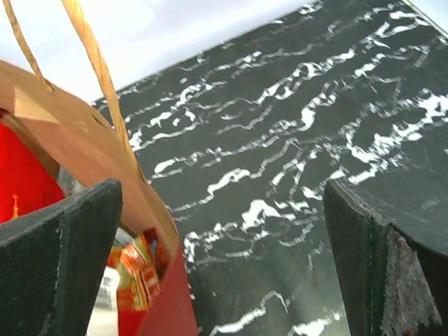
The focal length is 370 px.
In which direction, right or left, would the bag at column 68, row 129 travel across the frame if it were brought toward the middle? Right
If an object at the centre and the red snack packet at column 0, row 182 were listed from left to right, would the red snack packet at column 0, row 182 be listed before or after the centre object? Before
